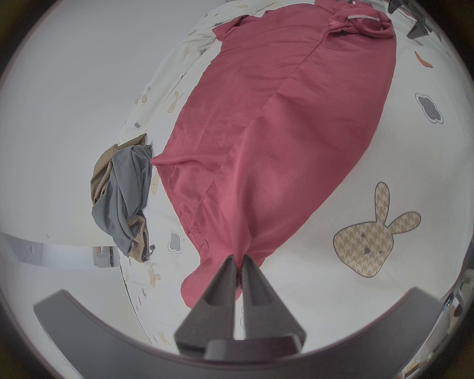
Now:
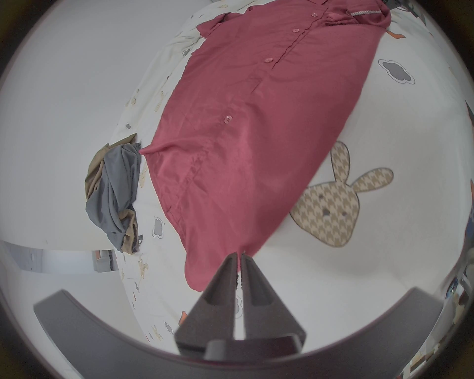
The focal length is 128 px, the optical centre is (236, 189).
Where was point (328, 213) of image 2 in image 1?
[368, 251]
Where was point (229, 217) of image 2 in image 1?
[271, 250]
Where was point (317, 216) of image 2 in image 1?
[359, 253]
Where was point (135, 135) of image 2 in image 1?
[145, 135]
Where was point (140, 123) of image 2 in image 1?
[150, 123]
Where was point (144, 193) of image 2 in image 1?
[156, 200]
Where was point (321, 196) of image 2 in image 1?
[363, 235]
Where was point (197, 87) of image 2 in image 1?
[222, 93]
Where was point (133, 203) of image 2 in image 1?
[143, 210]
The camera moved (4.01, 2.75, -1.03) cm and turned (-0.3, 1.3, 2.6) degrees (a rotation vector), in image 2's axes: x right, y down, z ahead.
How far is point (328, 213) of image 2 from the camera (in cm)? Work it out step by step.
Same point in image 1: (368, 251)
Lens distortion: too large to triangulate
Depth ≈ 8.3 cm
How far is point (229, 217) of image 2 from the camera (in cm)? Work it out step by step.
Same point in image 1: (271, 250)
Lens distortion: small
Corrected for the turn = (271, 250) rotated by (0.3, -1.3, -2.6) degrees = (271, 247)
Disparity in x = 271 - 229 = 42 px
Pixels from centre = 271 - 236 = 35 px
Depth = (focal length × move right - pixels from centre × move ahead) / disparity = (128 × 4.01 - 35 × (-1.03)) / 42 = (513.28 - (-36.05)) / 42 = 549.33 / 42 = 13.1 cm
